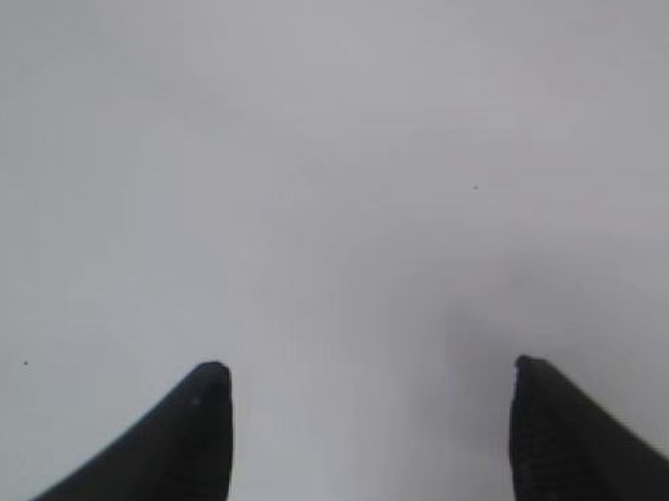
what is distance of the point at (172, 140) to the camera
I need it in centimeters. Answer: 32.8
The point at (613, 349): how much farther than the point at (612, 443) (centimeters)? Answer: 22.3
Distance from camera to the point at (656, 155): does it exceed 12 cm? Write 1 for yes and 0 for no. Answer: 1
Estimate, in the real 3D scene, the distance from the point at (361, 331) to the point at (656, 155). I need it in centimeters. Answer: 15.7
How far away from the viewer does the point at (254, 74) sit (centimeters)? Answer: 31.6
